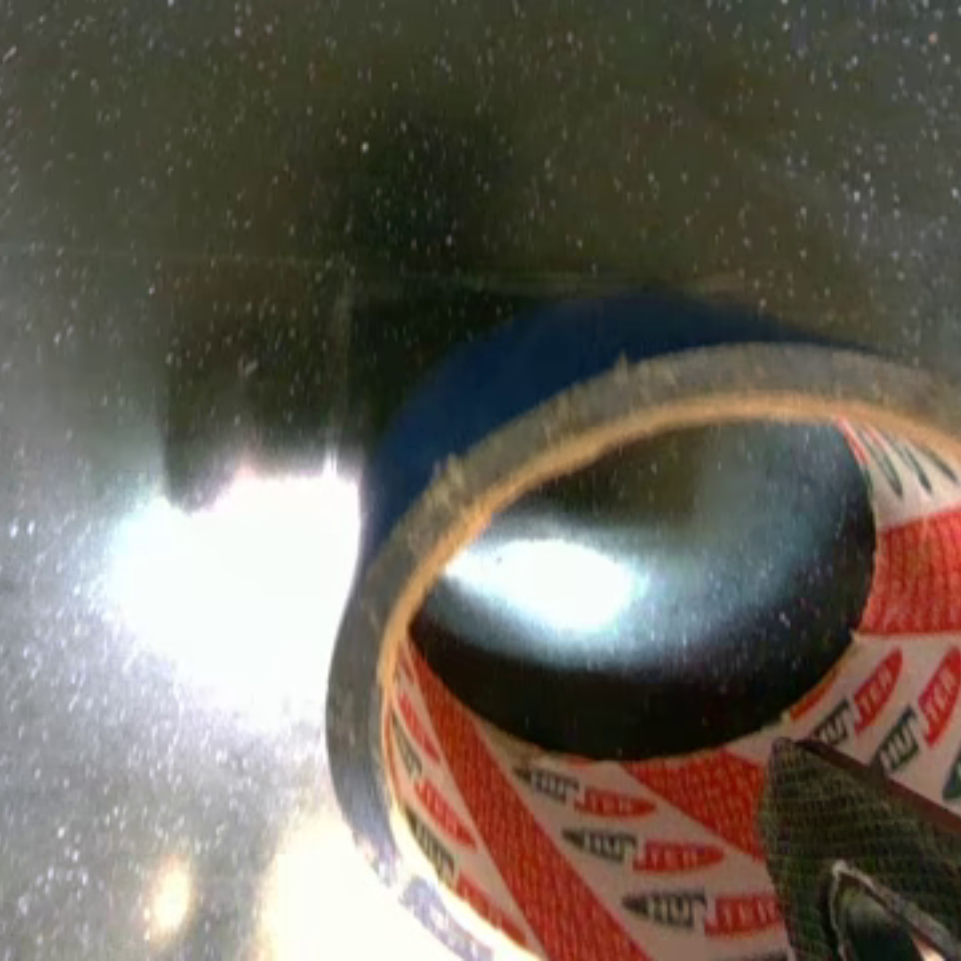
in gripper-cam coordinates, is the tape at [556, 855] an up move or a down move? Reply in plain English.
Down, in the camera frame.

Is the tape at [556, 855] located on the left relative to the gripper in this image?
no

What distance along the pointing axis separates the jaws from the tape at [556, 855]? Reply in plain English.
1.4 cm.

